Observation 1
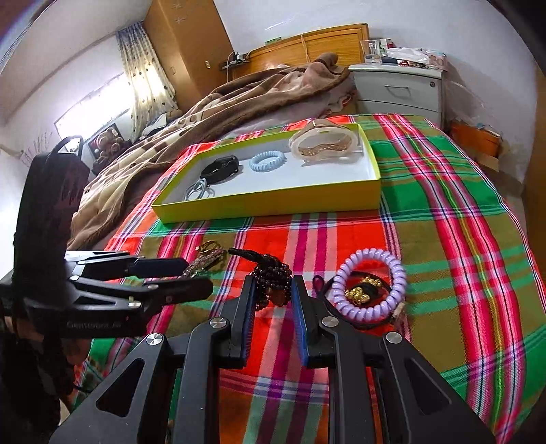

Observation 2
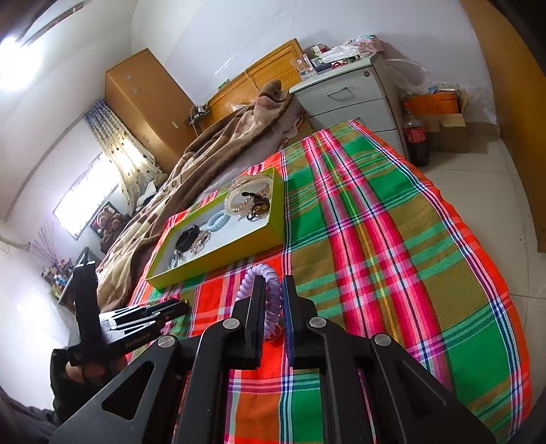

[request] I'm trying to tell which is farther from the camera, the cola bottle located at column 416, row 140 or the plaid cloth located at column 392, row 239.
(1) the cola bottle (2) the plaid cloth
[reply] (1)
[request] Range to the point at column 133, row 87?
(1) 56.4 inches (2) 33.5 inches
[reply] (1)
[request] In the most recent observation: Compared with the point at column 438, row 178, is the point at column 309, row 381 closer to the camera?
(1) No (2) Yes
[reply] (2)
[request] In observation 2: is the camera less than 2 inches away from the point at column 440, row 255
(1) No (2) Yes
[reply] (1)
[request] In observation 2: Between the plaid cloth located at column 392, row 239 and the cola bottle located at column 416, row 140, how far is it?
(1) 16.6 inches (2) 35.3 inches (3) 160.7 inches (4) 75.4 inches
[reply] (2)
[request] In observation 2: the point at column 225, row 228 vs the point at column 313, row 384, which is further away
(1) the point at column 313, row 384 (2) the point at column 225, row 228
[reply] (2)
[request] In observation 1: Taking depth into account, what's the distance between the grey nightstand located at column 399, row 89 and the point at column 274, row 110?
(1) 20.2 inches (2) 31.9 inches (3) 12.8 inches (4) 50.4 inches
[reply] (1)
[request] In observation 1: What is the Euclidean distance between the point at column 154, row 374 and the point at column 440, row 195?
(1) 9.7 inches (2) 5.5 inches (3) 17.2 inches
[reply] (1)
